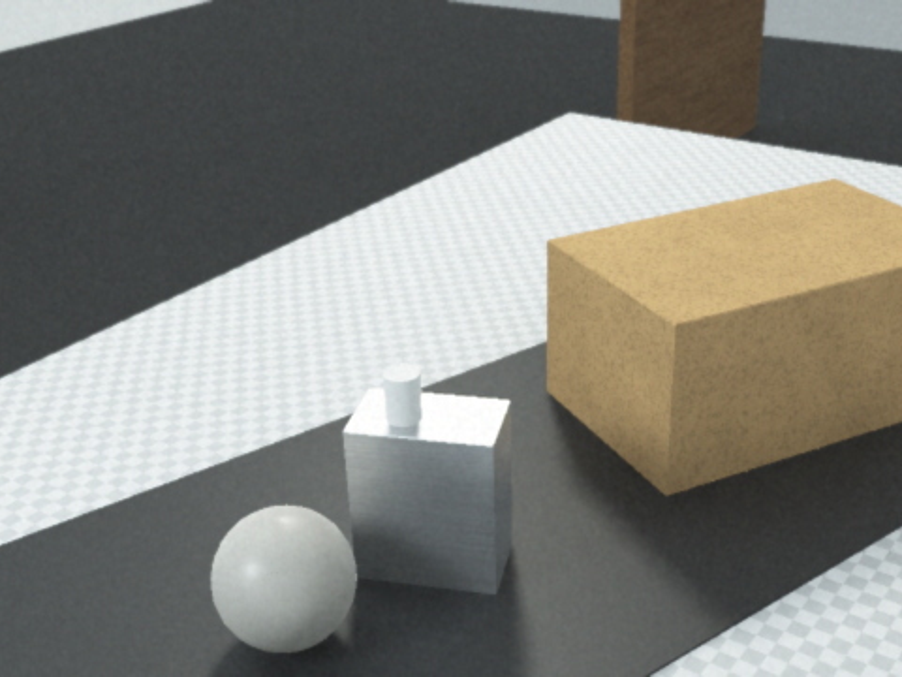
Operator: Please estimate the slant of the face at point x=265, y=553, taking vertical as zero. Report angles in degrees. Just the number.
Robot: 56
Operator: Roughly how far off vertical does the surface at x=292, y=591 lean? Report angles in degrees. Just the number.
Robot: 26
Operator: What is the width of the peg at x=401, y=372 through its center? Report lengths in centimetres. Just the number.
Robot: 1.5
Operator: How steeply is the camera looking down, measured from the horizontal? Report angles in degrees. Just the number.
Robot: 27
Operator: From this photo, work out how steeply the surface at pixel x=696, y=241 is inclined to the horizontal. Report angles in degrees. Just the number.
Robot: 0
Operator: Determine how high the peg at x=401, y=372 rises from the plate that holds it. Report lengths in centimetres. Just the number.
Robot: 2.1
